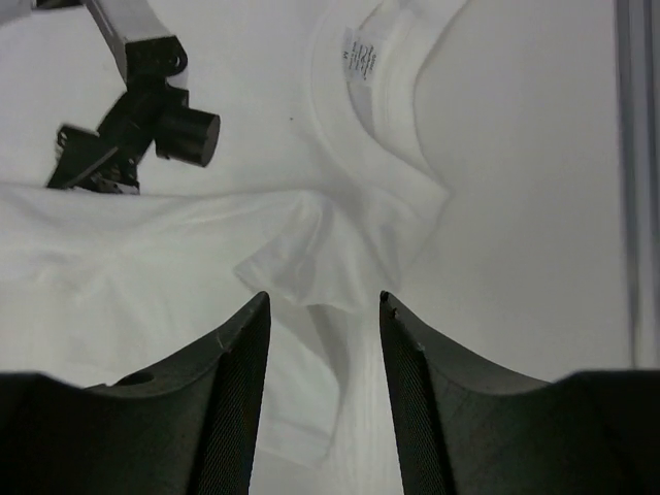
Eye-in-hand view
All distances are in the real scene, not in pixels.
**Can you estimate how far pixel x=432, y=215 is from pixel x=604, y=224?**
~11.4 centimetres

**Do you have the collar label in sight? (yes/no)**
yes

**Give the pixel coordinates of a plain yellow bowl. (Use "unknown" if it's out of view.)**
unknown

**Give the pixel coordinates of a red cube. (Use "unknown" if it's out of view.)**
unknown

